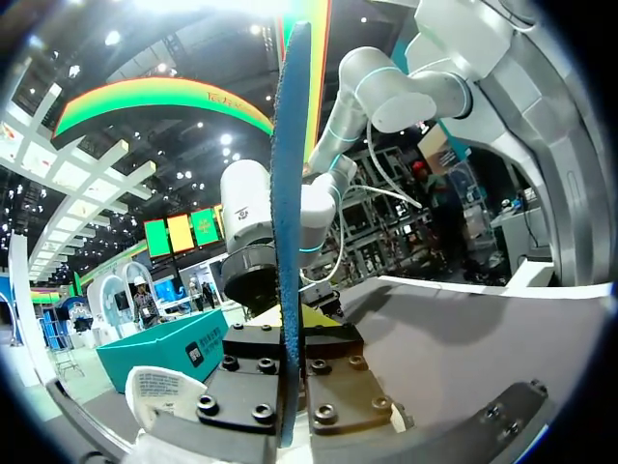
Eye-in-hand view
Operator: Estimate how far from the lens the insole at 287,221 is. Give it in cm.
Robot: About 6.9 cm.
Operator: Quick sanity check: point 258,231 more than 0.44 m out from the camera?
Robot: No
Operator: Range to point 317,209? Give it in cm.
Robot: Depth: 34.5 cm.
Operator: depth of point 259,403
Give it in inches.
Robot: I'd say 1.8 in.
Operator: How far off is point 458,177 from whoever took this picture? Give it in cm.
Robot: About 166.2 cm from the camera.
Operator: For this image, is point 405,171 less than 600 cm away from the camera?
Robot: Yes
